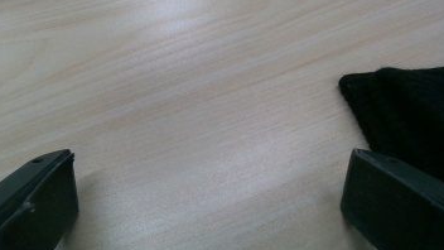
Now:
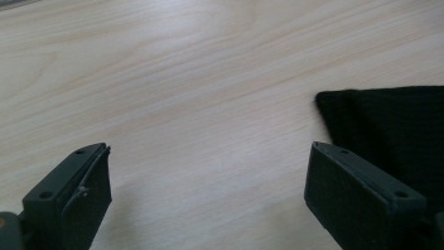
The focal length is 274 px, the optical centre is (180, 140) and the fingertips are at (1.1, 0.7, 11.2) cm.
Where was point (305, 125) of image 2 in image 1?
[333, 114]
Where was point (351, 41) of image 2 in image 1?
[380, 18]
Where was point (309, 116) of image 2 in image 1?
[337, 103]
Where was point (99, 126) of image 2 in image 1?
[97, 119]
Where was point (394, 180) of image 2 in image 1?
out of view
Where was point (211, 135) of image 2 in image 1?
[229, 126]
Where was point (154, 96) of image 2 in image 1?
[161, 83]
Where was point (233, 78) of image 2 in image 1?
[251, 62]
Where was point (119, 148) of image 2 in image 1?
[122, 143]
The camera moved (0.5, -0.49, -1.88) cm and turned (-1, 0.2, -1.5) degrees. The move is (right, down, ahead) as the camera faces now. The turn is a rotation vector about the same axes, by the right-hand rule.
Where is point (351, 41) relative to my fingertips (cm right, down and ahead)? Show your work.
Match in image 1: (380, 18)
Lens distortion: small
Without the rotation = (380, 18) rotated by (1, -0.2, 1.5) degrees = (383, 18)
Parallax in x = 383 - 351 = 32 px
Pixels from centre = 383 - 180 = 203 px
Depth = (focal length * move right - pixels from centre * move ahead) / parallax = (274 * 0.5 - 203 * (-1.88)) / 32 = (137 - (-381.64)) / 32 = 518.64 / 32 = 16.2 cm
Right of the camera ~ 10.2 cm
Down from the camera ~ -6.0 cm
From the fingertips = (right, down, depth) - fingertips = (10.2, -6.0, 16.2) - (1.1, 0.7, 11.2) = (9.1, -6.7, 5.0) cm
Between the fingers? no
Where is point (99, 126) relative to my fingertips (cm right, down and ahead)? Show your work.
Match in image 1: (97, 119)
Lens distortion: small
Without the rotation = (97, 119) rotated by (1, -0.2, 1.5) degrees = (96, 112)
Parallax in y = 112 - 126 = -14 px
Pixels from centre = 112 - 140 = -28 px
Depth = (focal length * move down - pixels from centre * move ahead) / parallax = (274 * (-0.49) - (-28) * (-1.88)) / (-14) = (-134.26 - 52.64) / (-14) = -186.9 / (-14) = 13.3 cm
Right of the camera = (x - centre x) * depth / focal length = (99 - 180) * 13.3 / 274 = -3.9 cm
Down from the camera = (y - centre y) * depth / focal length = (126 - 140) * 13.3 / 274 = -0.7 cm
From the fingertips = (right, down, depth) - fingertips = (-3.9, -0.7, 13.3) - (1.1, 0.7, 11.2) = (-5.0, -1.4, 2.1) cm
Between the fingers? no
